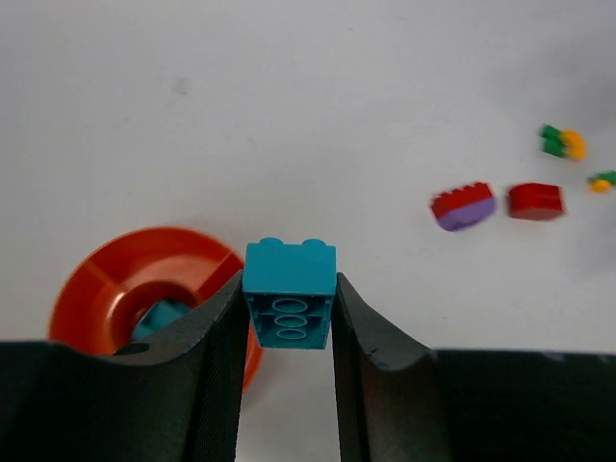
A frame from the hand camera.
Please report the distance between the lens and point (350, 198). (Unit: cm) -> 42.8 centimetres, roughly.
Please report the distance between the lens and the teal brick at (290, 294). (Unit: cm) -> 12.2 centimetres, roughly.
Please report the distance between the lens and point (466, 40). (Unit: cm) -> 53.4 centimetres, roughly.
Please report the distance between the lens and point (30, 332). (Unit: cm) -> 33.6 centimetres, roughly.
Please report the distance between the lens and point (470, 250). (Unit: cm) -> 43.2 centimetres, roughly.
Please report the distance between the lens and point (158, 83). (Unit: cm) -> 43.5 centimetres, roughly.
